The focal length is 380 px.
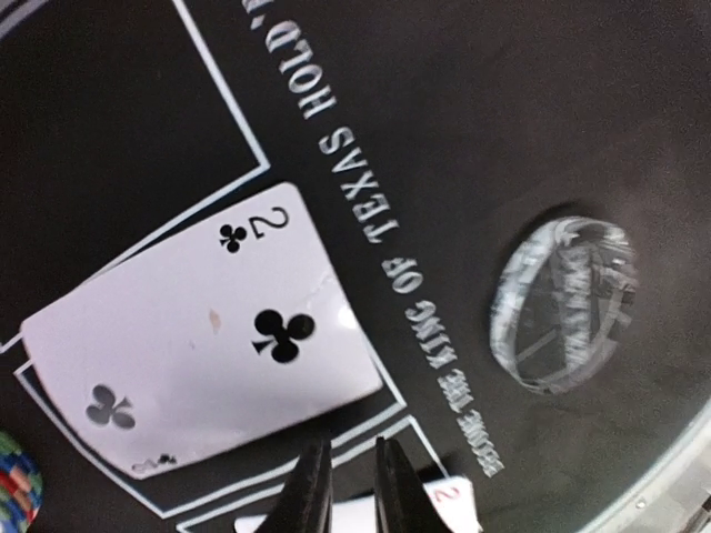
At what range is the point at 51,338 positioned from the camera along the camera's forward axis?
76mm

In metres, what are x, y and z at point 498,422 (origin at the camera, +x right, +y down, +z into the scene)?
(0.052, 0.057, 0.120)

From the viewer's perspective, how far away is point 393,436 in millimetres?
110

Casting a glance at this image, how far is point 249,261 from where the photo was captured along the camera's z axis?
0.272ft

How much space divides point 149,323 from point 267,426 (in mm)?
43

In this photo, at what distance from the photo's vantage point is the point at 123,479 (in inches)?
3.66

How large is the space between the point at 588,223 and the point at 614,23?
0.072 m

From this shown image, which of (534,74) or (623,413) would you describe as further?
(623,413)

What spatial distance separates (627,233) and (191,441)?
6.24 inches

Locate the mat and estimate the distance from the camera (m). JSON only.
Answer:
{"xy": [500, 132], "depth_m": 0.091}

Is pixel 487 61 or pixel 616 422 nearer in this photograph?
pixel 487 61

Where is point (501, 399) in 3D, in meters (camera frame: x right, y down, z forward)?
(0.051, 0.047, 0.117)

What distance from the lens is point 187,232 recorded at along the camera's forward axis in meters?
0.079

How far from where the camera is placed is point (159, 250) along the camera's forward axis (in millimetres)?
79

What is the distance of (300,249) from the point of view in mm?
85

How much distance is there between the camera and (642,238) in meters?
0.115

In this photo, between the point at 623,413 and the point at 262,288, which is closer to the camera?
the point at 262,288

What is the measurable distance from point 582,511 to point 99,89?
0.241m
